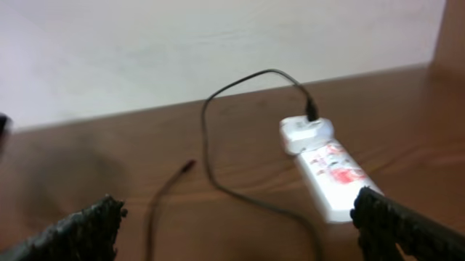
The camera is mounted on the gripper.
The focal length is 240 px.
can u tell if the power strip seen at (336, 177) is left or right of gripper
Right.
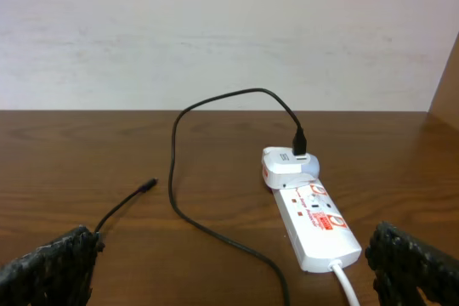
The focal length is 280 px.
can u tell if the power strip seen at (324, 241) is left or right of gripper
Right.
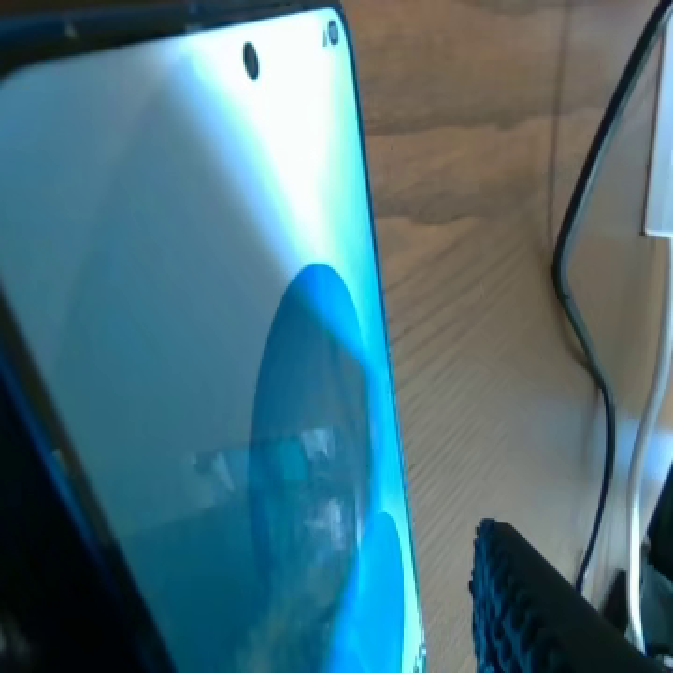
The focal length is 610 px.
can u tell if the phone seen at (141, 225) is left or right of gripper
Left.
